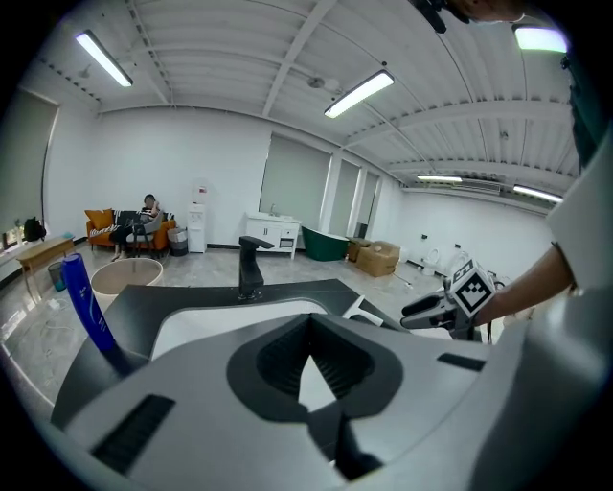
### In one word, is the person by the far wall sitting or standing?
Sitting

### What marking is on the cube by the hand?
A black and white square marker

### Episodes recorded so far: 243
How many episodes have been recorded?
So far, 243 episodes have been recorded.

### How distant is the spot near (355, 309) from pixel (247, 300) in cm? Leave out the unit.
32

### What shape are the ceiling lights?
Long, narrow rectangles

